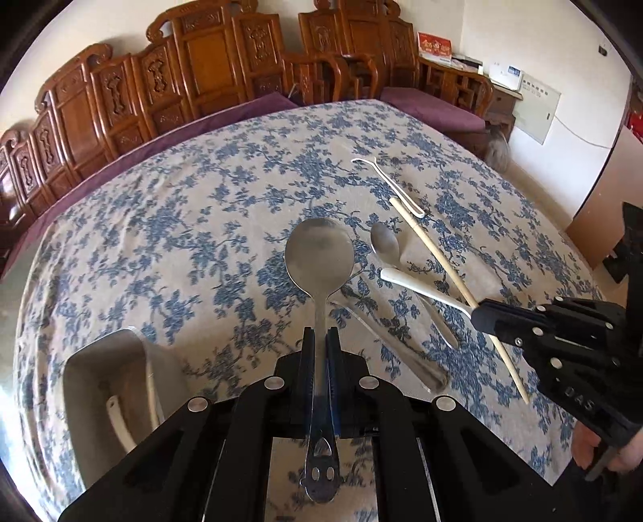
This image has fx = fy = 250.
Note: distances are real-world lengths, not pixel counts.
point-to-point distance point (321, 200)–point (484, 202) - 242 millimeters
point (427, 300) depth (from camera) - 213 millimeters
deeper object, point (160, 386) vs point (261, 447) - point (160, 386)
